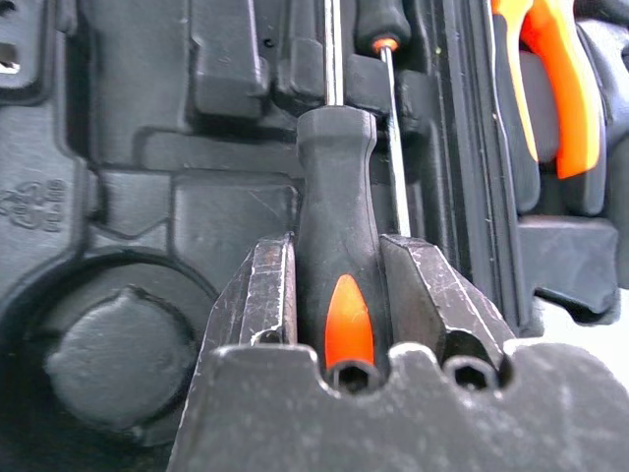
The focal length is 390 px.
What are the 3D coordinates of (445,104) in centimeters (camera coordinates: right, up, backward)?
(4.8, 4.6, -13.8)

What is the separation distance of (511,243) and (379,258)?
6.0cm

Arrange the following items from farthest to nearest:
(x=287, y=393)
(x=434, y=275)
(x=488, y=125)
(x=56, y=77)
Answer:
(x=488, y=125), (x=56, y=77), (x=434, y=275), (x=287, y=393)

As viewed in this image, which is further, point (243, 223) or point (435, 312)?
point (243, 223)

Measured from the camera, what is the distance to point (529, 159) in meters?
0.144

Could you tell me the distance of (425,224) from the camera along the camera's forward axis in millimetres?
137

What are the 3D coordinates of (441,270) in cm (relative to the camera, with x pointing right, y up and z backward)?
(2.7, -0.8, -7.8)

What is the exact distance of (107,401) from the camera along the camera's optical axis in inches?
3.68

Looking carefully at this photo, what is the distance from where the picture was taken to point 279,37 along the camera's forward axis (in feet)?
0.427

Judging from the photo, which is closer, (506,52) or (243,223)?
(243,223)

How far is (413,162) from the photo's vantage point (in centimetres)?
14.2

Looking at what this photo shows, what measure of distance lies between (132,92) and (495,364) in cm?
12.2

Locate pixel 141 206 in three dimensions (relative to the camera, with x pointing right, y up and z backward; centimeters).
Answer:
(-4.8, 0.7, -10.8)

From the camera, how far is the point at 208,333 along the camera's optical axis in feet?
0.222

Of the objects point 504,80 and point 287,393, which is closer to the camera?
point 287,393

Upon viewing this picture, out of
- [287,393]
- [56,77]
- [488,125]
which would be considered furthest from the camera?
[488,125]

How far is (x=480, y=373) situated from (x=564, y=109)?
0.150 meters

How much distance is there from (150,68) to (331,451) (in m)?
0.123

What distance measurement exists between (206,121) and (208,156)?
0.036ft

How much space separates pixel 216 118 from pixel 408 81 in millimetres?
72

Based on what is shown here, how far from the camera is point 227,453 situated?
4.6 centimetres

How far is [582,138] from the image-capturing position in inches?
6.20

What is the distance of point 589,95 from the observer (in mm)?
157
